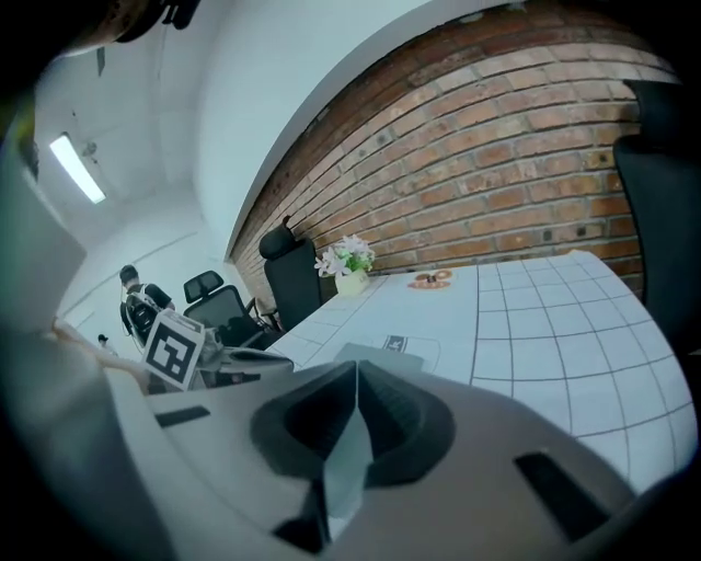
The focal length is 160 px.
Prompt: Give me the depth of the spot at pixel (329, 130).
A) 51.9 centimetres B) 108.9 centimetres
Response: A)

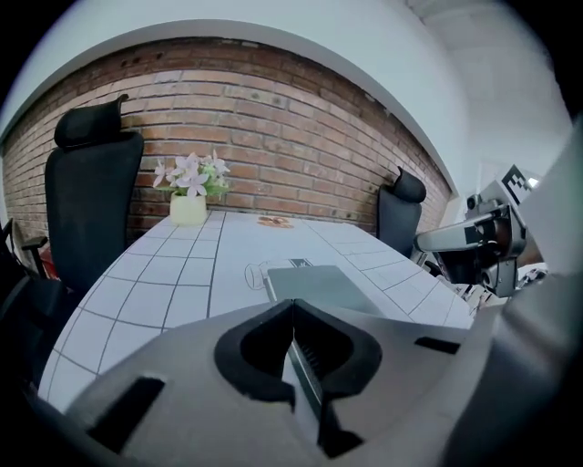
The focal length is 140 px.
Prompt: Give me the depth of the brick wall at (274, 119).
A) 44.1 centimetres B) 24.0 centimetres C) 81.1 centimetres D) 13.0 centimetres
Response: A)

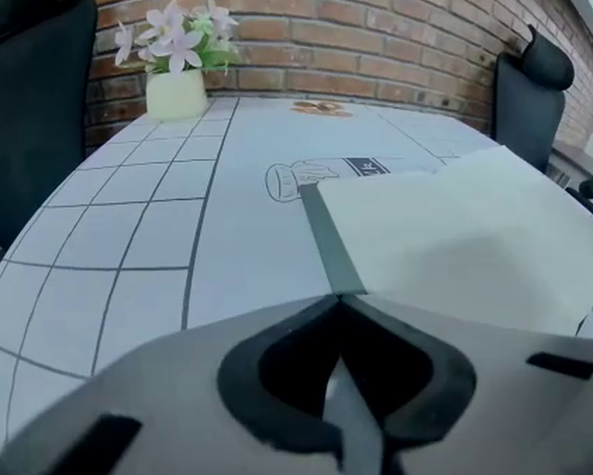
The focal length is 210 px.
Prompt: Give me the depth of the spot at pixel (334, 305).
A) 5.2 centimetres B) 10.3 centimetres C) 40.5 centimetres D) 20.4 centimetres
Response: B)

